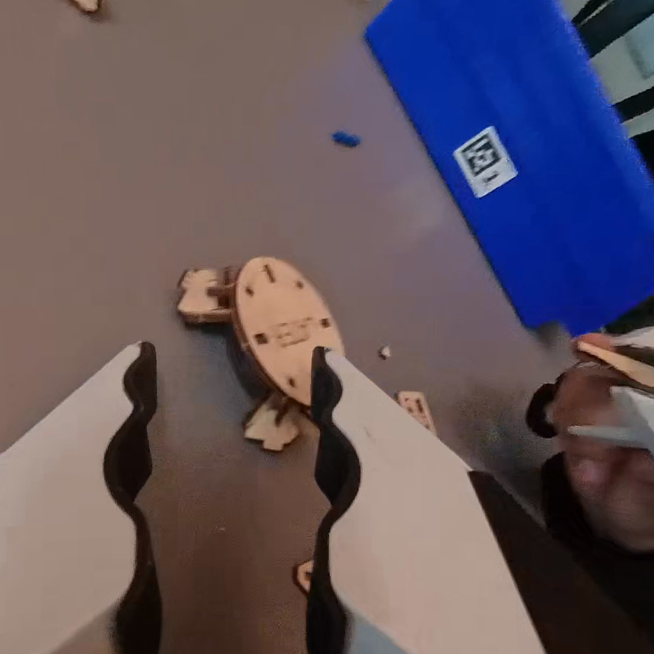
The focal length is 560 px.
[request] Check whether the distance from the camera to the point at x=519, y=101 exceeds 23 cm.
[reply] Yes
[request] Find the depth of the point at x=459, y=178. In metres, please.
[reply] Its depth is about 0.476 m.
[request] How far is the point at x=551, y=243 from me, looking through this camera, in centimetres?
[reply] The point at x=551, y=243 sits about 45.9 cm away.
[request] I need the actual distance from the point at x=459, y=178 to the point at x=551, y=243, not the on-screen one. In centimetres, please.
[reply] Just about 8.4 cm.
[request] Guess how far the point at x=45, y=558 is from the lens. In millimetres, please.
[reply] Estimated at 68 mm.
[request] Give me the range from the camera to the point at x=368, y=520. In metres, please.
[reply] Somewhere near 0.082 m.
